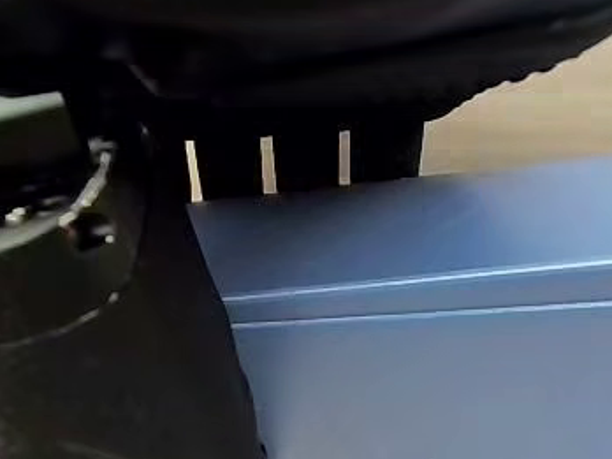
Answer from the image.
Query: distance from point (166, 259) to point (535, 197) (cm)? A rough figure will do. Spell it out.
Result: Six centimetres.
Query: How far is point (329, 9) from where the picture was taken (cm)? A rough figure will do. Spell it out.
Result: Five centimetres.
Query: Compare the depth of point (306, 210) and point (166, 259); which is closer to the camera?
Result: Point (166, 259).
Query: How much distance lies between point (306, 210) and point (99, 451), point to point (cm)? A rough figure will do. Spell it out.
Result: Five centimetres.
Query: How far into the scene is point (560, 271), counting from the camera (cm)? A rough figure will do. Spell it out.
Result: Seven centimetres.
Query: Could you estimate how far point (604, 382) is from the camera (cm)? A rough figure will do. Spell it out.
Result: Eight centimetres.
